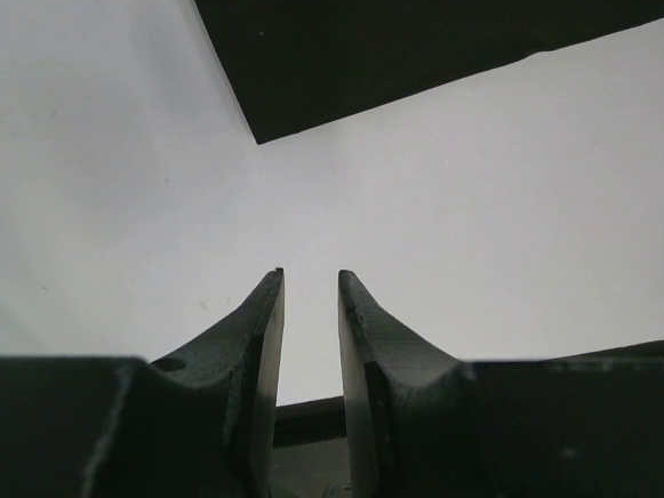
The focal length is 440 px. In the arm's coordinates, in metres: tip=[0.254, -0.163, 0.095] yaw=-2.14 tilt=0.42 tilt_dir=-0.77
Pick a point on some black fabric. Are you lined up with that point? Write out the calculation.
Black fabric: pixel (325, 35)
Going straight down, the gripper lands at: (295, 188)
Error right in the picture ≈ 0.013 m
Error up in the picture ≈ 0.070 m
Picture right, in the arm's axes = (cos(yaw), sin(yaw)) = (cos(-2.14), sin(-2.14)) = (-0.539, -0.842)
Picture up, in the arm's axes = (-sin(yaw), cos(yaw)) = (0.842, -0.539)
Move = error right × picture right + error up × picture up = 0.013 × (-0.539, -0.842) + 0.070 × (0.842, -0.539) = (0.052, -0.049) m
New position = tip + move = (0.254, -0.163) + (0.052, -0.049) = (0.306, -0.212) m
Length of the move = √(0.052² + (-0.049)²) = 0.071 m
Lined up (within 0.02 m)? 0.071 ≥ 0.02, so no
